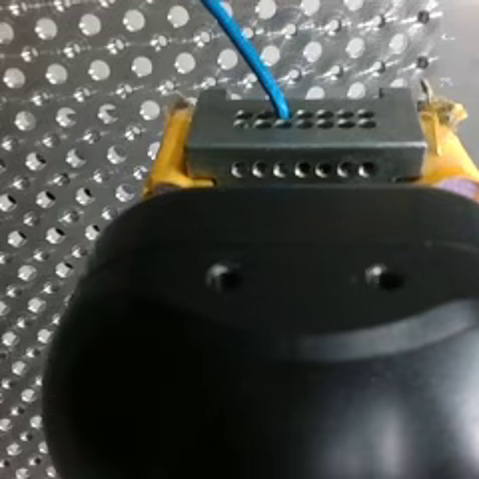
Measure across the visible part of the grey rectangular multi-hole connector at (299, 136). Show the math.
True size ≈ 4.7 cm
Endpoints: (190, 138), (421, 135)
Apparent size = sqrt((421 - 190)^2 + (138 - 135)^2) = 231 px
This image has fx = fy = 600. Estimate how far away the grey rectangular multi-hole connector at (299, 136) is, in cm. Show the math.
Distance = focal length * true size / apparent size = 600 * 4.7 / 231 = 12.2 cm
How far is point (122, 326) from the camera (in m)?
0.072
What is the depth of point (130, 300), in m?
0.073
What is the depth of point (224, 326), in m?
0.068
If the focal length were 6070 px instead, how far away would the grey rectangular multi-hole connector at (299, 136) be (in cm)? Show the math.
Distance = focal length * true size / apparent size = 6070 * 4.7 / 231 = 123.5 cm
